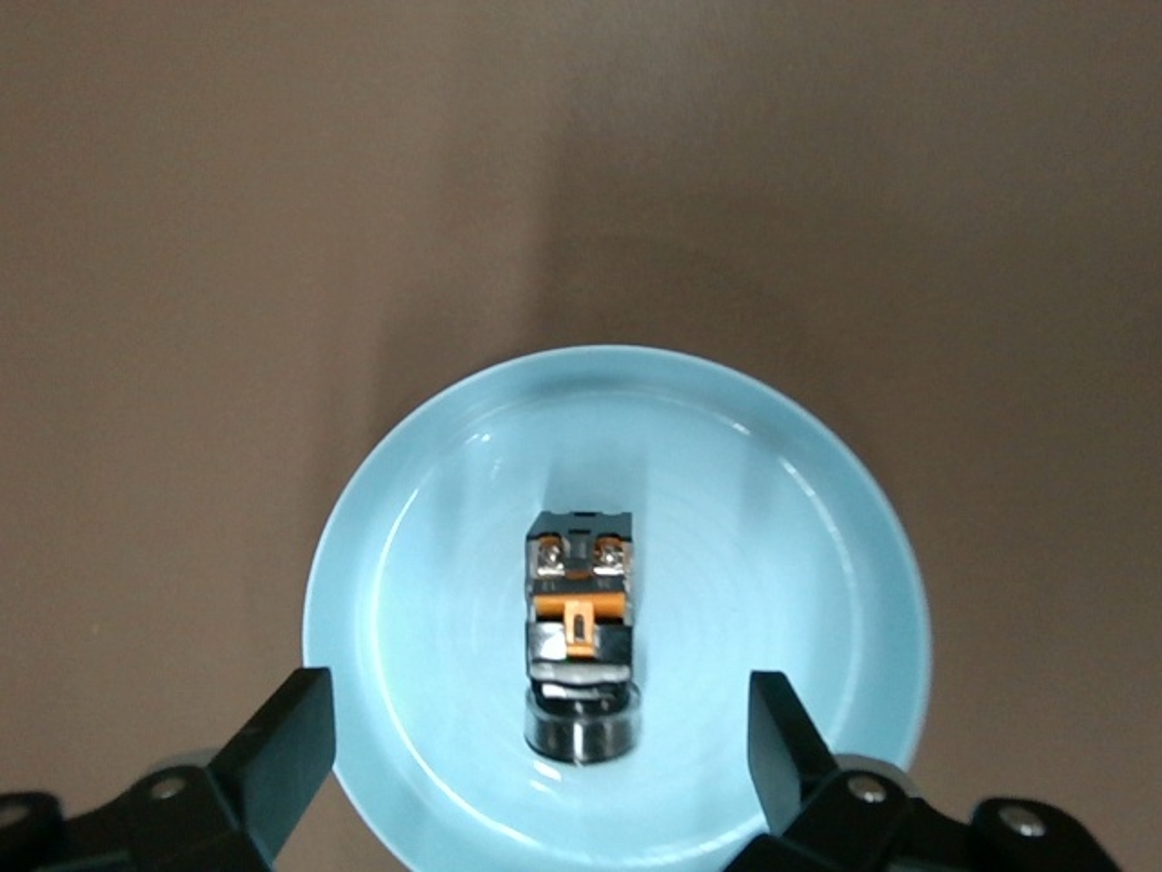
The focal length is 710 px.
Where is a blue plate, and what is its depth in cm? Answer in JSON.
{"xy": [776, 564], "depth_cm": 21.7}
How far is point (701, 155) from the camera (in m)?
0.211
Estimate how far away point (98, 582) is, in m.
0.239
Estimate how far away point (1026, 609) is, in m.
0.218
